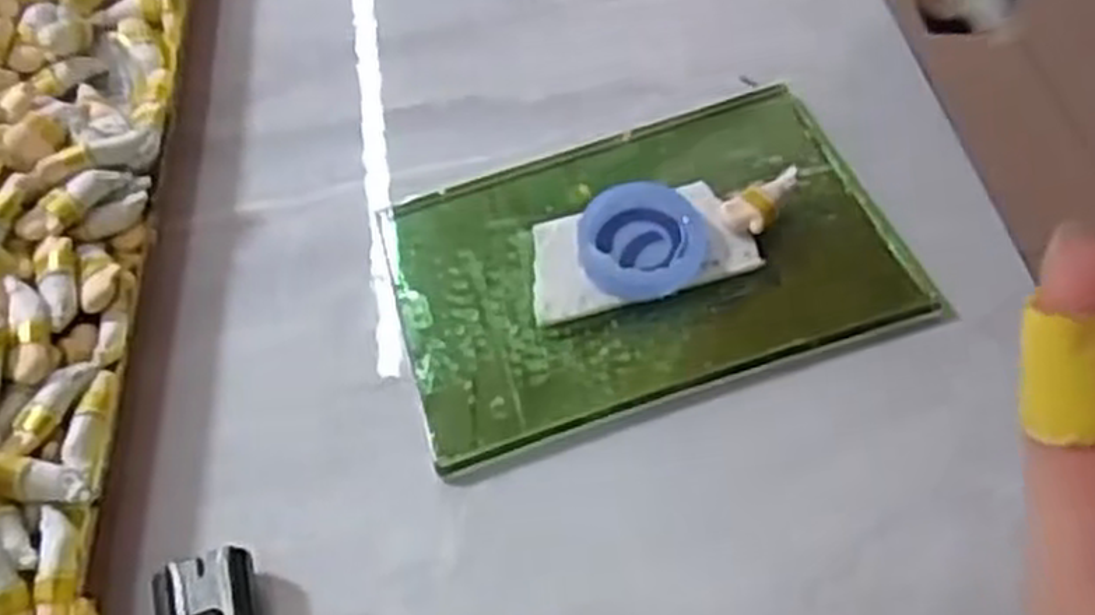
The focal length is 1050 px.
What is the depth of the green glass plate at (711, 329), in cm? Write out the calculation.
Edge pixels: (405, 351), (871, 199)
Real span ≈ 10.4 cm
Span in the image = √((871 - 405)² + (351 - 199)²) = 490 px
Depth = focal length · real span / span in the image = 1050 · 10.4 / 490 = 22.3 cm
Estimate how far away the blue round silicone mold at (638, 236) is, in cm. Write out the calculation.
Edge pixels: (576, 248), (717, 248)
Real span ≈ 2.9 cm
Span in the image = 717 - 576 = 141 px
Depth = focal length · real span / span in the image = 1050 · 2.9 / 141 = 21.6 cm
